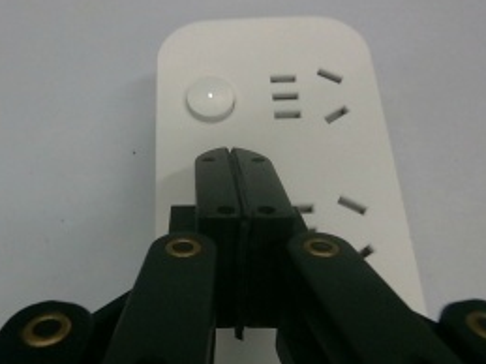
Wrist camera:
Determine the physical width of the round button at (211,94).
14 mm
